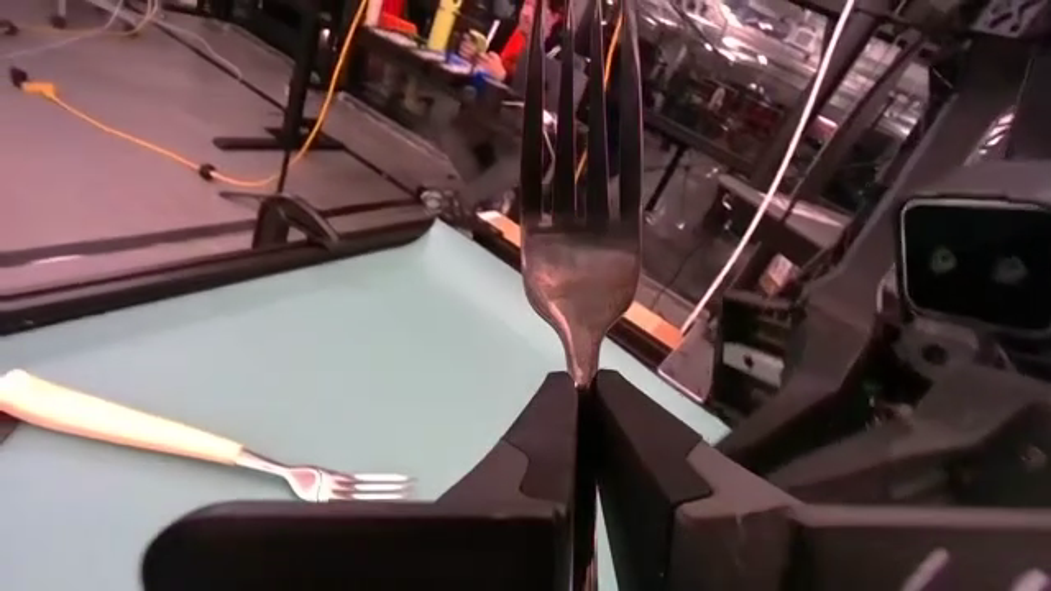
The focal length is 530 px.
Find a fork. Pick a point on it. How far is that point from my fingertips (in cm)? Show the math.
Where the fingertips would meet: pixel (579, 393), depth: about 11.0 cm
Fork: pixel (582, 224), depth: about 11.0 cm
Ahead = object depth - fingertip depth = 11.0 - 11.0 = 0.0 cm
Right of the fingertips: about 0.1 cm
Down from the fingertips: about -3.5 cm
Distance = sqrt(ahead^2 + right^2 + down^2) = sqrt(0.0^2 + 0.1^2 + (-3.5)^2) = 3.5 cm
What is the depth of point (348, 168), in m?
2.787
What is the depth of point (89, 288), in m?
0.309
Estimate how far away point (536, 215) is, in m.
0.111
